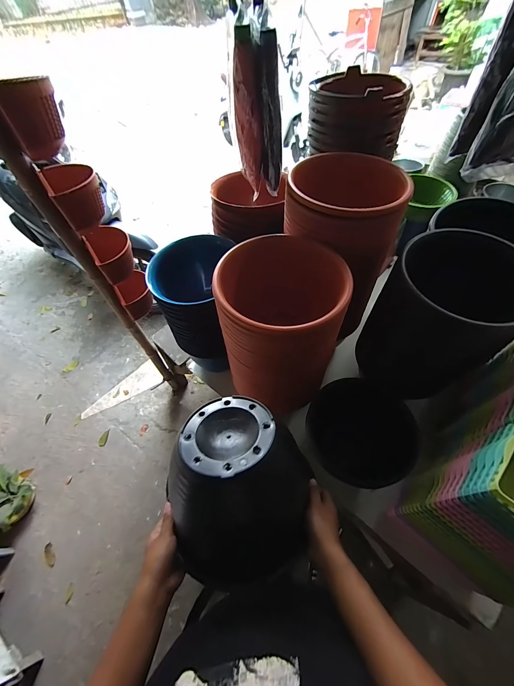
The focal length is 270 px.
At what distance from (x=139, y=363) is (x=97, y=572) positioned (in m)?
1.027

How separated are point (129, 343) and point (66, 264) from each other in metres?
1.053

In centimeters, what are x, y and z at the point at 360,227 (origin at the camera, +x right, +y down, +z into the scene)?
(25.8, -28.8, 67.3)

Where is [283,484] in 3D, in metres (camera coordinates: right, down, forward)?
(0.044, 0.240, 0.457)

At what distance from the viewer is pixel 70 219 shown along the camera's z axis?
2.234 feet

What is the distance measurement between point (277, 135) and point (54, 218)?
0.609 m

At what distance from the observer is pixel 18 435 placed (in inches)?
57.37

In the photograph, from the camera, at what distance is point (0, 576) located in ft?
3.608

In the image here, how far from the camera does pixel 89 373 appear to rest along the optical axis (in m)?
1.686

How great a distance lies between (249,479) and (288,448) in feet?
0.362

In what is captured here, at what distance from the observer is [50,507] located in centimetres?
124.3

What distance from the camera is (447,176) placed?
4.233 feet

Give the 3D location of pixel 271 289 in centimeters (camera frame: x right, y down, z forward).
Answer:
(3.9, -14.6, 73.2)

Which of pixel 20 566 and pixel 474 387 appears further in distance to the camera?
pixel 20 566

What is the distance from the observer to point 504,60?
30.2cm

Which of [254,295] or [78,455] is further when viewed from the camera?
[78,455]

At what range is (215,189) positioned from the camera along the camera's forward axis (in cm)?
87.7

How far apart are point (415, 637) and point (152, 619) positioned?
1.130 m

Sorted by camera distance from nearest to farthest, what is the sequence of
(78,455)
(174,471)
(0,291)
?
(174,471)
(78,455)
(0,291)

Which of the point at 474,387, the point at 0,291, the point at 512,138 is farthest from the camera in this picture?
the point at 0,291

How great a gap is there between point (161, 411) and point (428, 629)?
56.46 inches

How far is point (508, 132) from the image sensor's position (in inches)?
12.21
